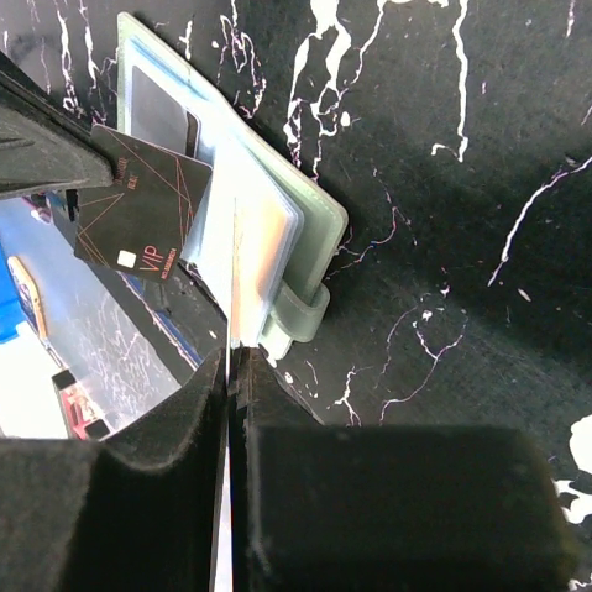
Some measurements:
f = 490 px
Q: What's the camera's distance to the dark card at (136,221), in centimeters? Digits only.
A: 24.0
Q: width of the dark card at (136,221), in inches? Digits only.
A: 2.1
